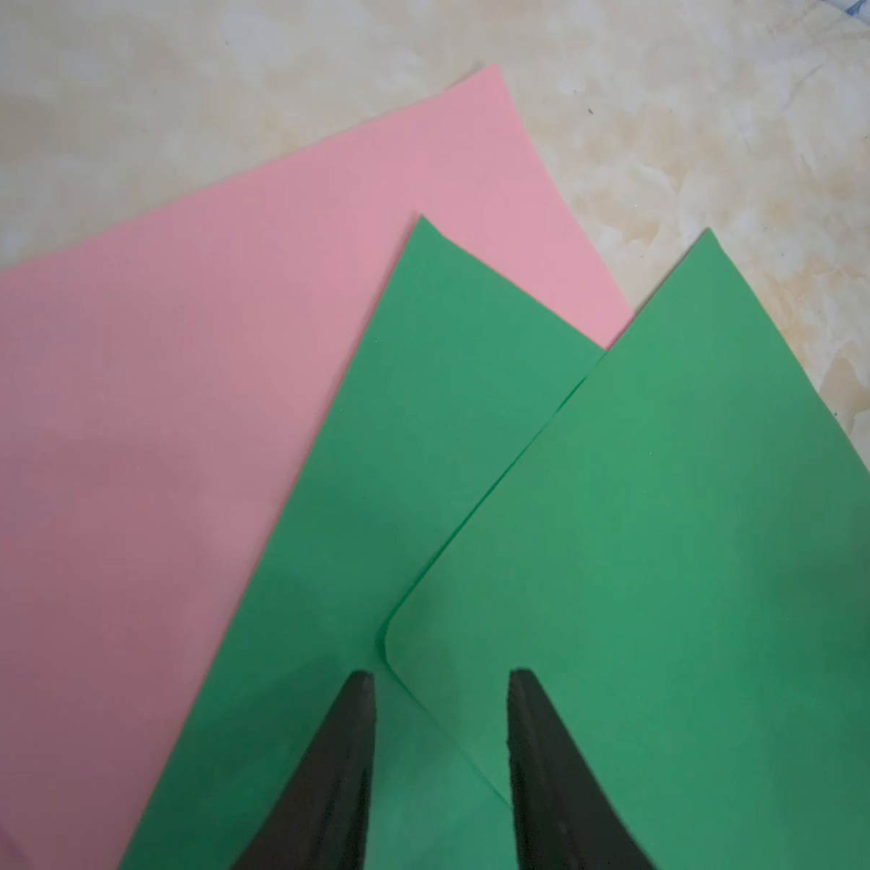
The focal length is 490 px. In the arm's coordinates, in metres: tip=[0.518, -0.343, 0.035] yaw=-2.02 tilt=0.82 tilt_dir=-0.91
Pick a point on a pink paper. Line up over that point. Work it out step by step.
Pink paper: pixel (27, 457)
Spot straight below the gripper: (412, 679)
Error right in the picture: about -0.077 m
Error up in the picture: about 0.042 m
Picture right, in the arm's axes = (cos(yaw), sin(yaw)) = (cos(-2.02), sin(-2.02)) = (-0.434, -0.901)
Picture up, in the arm's axes = (-sin(yaw), cos(yaw)) = (0.901, -0.434)
Move = error right * picture right + error up * picture up = -0.077 * (-0.434, -0.901) + 0.042 * (0.901, -0.434) = (0.071, 0.051) m
Target = tip + move = (0.518, -0.343) + (0.071, 0.051) = (0.589, -0.292) m
Distance to move = sqrt(0.071^2 + 0.051^2) = 0.087 m
Lined up already (within 0.02 m)? 0.087 >= 0.02, so no
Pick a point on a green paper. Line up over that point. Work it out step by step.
Green paper: pixel (690, 563)
Spot straight below the gripper: (412, 679)
Error right in the picture: about 0.094 m
Error up in the picture: about 0.022 m
Picture right, in the arm's axes = (cos(yaw), sin(yaw)) = (cos(-2.02), sin(-2.02)) = (-0.434, -0.901)
Picture up, in the arm's axes = (-sin(yaw), cos(yaw)) = (0.901, -0.434)
Move = error right * picture right + error up * picture up = 0.094 * (-0.434, -0.901) + 0.022 * (0.901, -0.434) = (-0.021, -0.094) m
Target = tip + move = (0.518, -0.343) + (-0.021, -0.094) = (0.497, -0.437) m
Distance to move = sqrt((-0.021)^2 + (-0.094)^2) = 0.096 m
Lined up already (within 0.02 m)? 0.096 >= 0.02, so no
